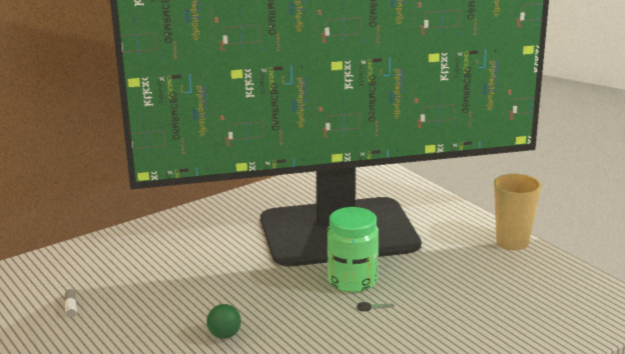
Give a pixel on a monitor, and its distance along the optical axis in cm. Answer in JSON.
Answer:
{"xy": [324, 70], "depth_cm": 136.7}

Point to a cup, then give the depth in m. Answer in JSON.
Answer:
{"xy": [515, 209], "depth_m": 1.394}

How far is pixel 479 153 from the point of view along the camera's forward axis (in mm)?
1470

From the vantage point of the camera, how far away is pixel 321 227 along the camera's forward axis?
148.0 centimetres

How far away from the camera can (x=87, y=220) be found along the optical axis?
1.61 meters

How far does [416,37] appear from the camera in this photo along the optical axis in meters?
1.37

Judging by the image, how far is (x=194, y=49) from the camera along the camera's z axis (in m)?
1.32

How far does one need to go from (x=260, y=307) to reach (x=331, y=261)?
0.374 ft

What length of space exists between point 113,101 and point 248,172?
295 millimetres

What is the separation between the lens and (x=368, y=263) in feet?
4.31

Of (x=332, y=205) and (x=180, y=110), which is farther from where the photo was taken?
(x=332, y=205)

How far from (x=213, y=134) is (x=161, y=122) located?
0.244 ft

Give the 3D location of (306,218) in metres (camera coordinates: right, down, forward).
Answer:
(-0.010, 0.063, 1.507)

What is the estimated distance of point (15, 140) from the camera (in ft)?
4.89

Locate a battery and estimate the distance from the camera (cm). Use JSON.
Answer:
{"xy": [70, 303], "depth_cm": 129.2}

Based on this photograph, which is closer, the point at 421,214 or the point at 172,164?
the point at 172,164

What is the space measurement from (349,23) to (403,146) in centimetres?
20.6

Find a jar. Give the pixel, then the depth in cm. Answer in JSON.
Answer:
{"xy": [352, 249], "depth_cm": 129.8}

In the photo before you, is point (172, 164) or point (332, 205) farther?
point (332, 205)

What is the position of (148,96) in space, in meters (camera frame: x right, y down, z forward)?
(-0.222, -0.109, 1.333)

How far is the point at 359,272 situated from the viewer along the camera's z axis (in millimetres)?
1314
